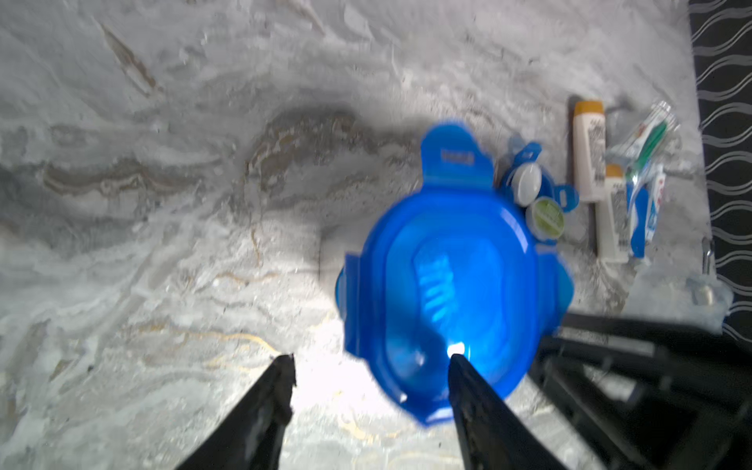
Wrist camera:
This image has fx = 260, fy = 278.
### Can you estimate how long the white bottle @ x=588, y=124 is?
0.120 metres.

### If I'm looking through this camera, how far away is the white bottle @ x=588, y=124?
0.330 metres.

